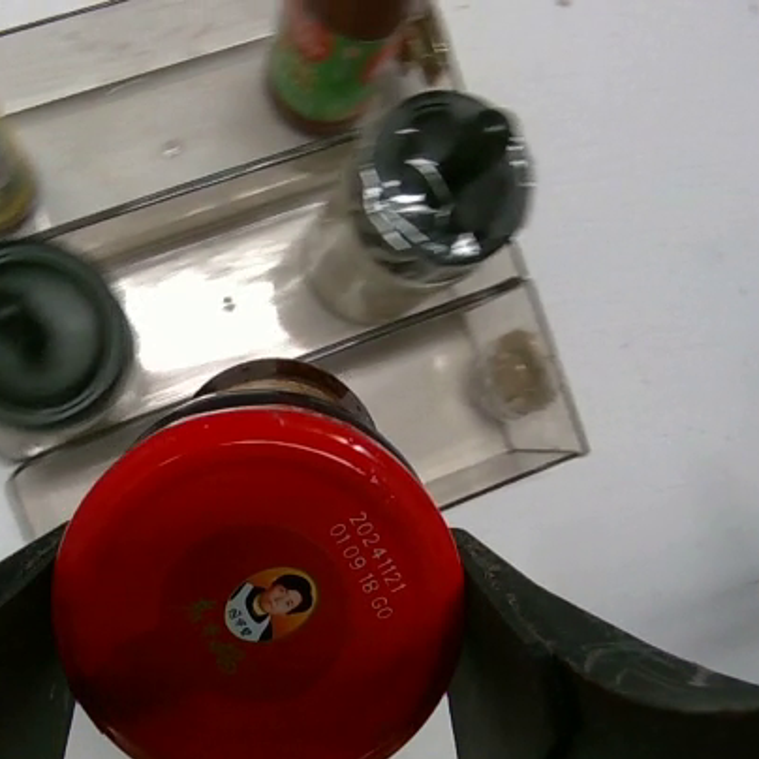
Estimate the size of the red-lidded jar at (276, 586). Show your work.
Actual size ≈ 6.3 cm
Opposite edges: (101, 727), (414, 477)
Size in the image = √((414 - 101)² + (727 - 477)²) = 401 px
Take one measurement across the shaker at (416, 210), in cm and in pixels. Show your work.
Actual size ≈ 5.8 cm
Opposite edges: (361, 140), (466, 275)
Size in the image = √((466 - 361)² + (275 - 140)²) = 171 px
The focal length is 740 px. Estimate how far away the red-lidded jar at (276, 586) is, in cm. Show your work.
Depth = focal length × actual size / size in the image = 740 × 6.3 / 401 = 11.6 cm
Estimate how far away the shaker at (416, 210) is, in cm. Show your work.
Depth = focal length × actual size / size in the image = 740 × 5.8 / 171 = 25.1 cm
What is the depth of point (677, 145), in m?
0.392
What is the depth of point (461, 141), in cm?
25.2
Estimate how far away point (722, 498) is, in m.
0.398
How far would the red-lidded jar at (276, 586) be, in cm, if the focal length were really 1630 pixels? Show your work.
Depth = focal length × actual size / size in the image = 1630 × 6.3 / 401 = 25.6 cm
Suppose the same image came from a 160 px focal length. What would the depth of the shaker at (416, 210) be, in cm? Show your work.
Depth = focal length × actual size / size in the image = 160 × 5.8 / 171 = 5.4 cm
